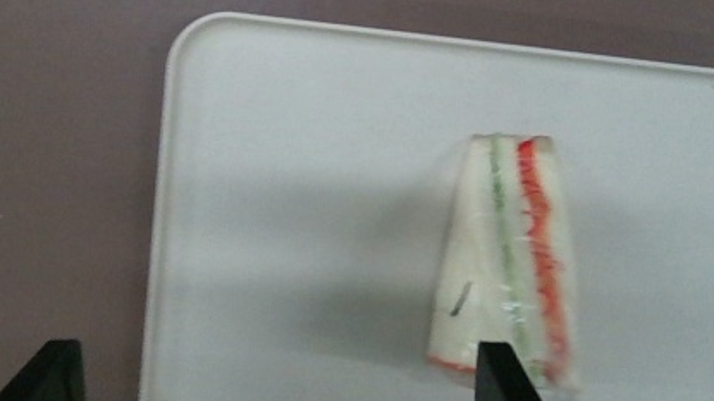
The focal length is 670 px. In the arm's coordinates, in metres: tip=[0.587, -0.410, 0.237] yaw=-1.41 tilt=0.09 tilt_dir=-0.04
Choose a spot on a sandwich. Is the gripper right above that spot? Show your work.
Sandwich: pixel (511, 257)
Spot straight below the gripper: (305, 195)
Error right in the image: about 0.118 m
Error up in the image: about -0.035 m
Image right, in the arm's axes = (cos(yaw), sin(yaw)) = (cos(-1.41), sin(-1.41)) = (0.160, -0.987)
Image up, in the arm's axes = (-sin(yaw), cos(yaw)) = (0.987, 0.160)
Move = error right * image right + error up * image up = 0.118 * (0.160, -0.987) + (-0.035) * (0.987, 0.160) = (-0.016, -0.122) m
Goal = tip + move = (0.587, -0.410) + (-0.016, -0.122) = (0.571, -0.532) m
Length of the move = sqrt((-0.016)^2 + (-0.122)^2) = 0.123 m
Lined up (within 0.02 m)? 0.123 >= 0.02, so no
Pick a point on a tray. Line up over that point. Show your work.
Tray: pixel (298, 147)
Spot straight below the gripper: (305, 195)
Error right in the image: about -0.003 m
Error up in the image: about 0.029 m
Image right, in the arm's axes = (cos(yaw), sin(yaw)) = (cos(-1.41), sin(-1.41)) = (0.160, -0.987)
Image up, in the arm's axes = (-sin(yaw), cos(yaw)) = (0.987, 0.160)
Move = error right * image right + error up * image up = -0.003 * (0.160, -0.987) + 0.029 * (0.987, 0.160) = (0.028, 0.008) m
Goal = tip + move = (0.587, -0.410) + (0.028, 0.008) = (0.615, -0.402) m
Length of the move = sqrt(0.028^2 + 0.008^2) = 0.029 m
Lined up already (within 0.02 m)? 0.029 >= 0.02, so no
